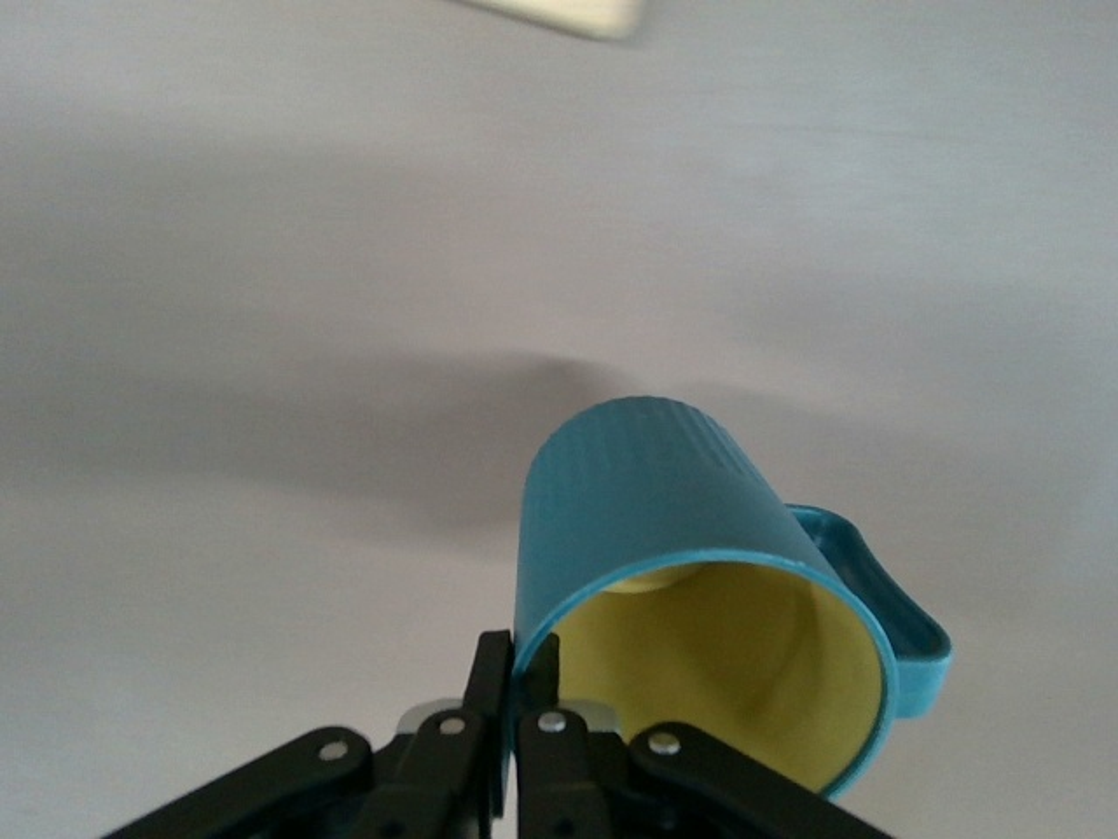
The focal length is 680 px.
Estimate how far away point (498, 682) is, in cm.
13.5
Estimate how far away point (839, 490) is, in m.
0.302
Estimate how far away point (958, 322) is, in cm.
27.7
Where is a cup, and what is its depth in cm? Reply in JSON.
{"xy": [724, 610], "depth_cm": 20.8}
